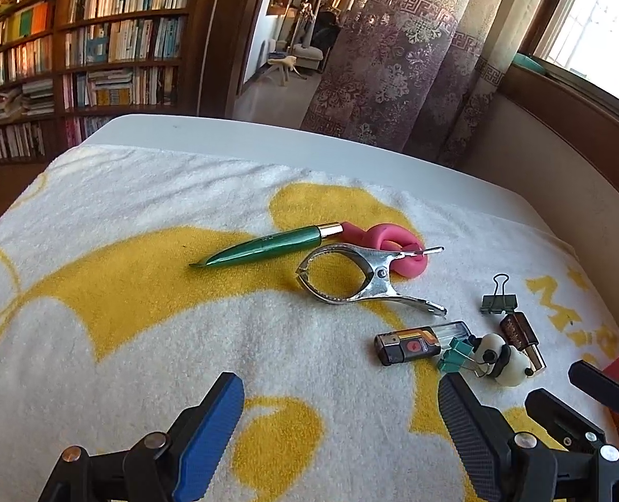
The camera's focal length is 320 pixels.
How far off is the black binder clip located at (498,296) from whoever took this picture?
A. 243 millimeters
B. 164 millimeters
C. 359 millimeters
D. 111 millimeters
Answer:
A.
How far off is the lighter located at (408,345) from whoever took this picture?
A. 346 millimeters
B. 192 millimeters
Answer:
B.
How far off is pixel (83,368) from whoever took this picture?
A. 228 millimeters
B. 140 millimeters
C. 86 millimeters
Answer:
B.
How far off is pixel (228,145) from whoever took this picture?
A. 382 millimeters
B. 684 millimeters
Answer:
A.
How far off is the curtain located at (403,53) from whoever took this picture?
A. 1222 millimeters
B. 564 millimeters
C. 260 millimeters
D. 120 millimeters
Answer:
B.
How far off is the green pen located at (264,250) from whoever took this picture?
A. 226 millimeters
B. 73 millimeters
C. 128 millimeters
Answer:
A.
